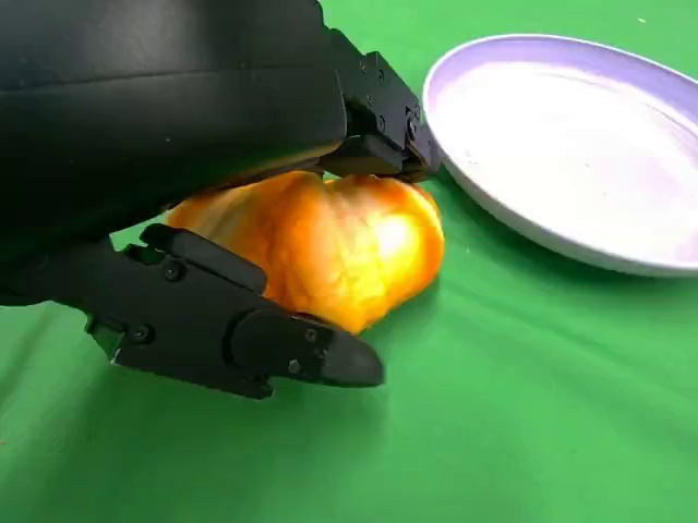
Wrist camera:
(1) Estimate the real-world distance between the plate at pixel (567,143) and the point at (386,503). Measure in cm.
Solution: That's roughly 20.9 cm.
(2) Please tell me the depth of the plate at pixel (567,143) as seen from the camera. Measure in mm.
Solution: The plate at pixel (567,143) sits about 238 mm away.
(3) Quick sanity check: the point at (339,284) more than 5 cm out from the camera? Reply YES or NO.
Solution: YES.
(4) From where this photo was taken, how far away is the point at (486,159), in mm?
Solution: I'd estimate 223 mm.
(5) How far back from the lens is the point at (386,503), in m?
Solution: 0.129 m, roughly.
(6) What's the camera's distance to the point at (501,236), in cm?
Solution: Looks like 19.6 cm.
